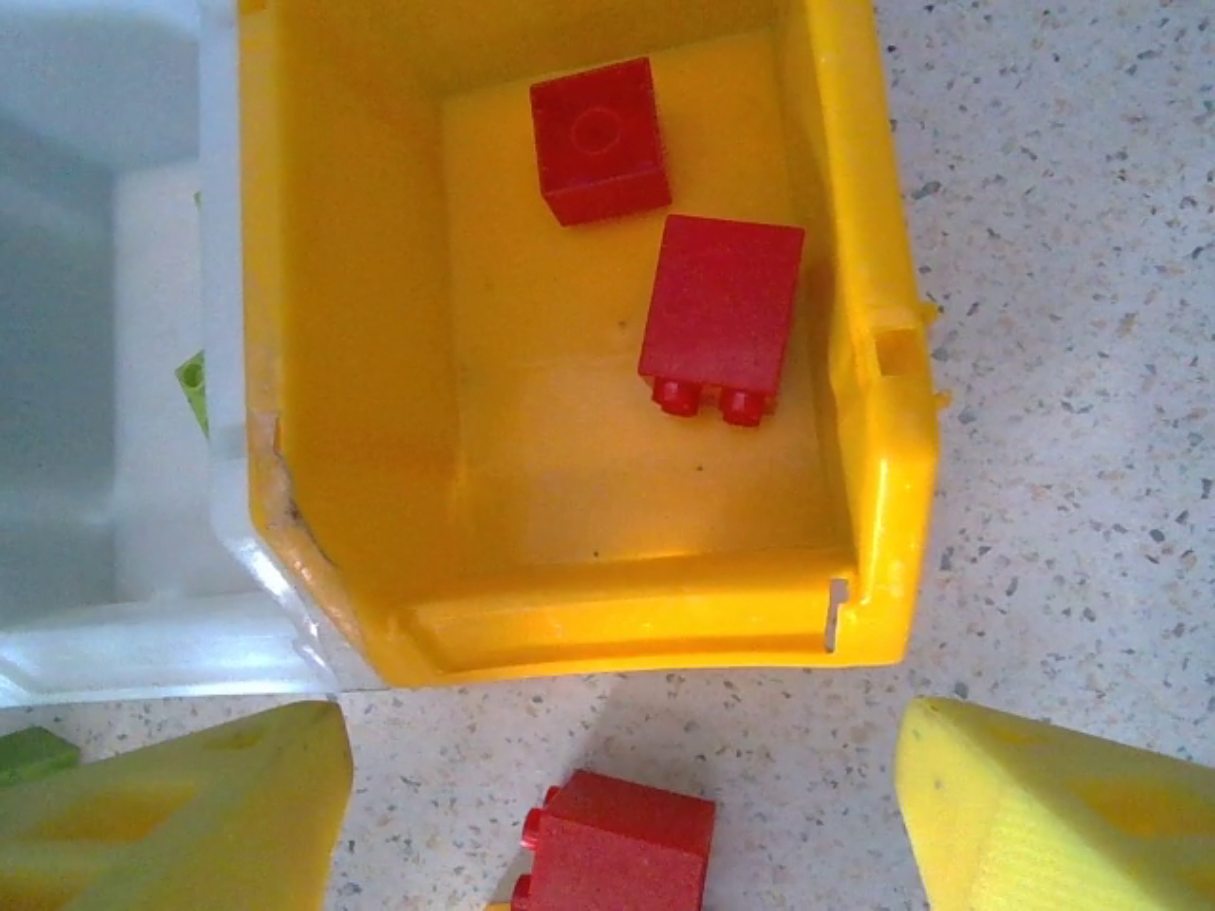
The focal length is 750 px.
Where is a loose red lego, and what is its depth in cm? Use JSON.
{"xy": [617, 845], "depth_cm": 16.5}
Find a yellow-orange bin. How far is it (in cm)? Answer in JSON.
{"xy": [864, 380], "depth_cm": 12.0}
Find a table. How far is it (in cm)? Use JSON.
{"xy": [1064, 228], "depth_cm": 18.6}
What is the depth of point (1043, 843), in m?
0.064
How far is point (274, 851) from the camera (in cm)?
7.4
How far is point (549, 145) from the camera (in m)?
0.189
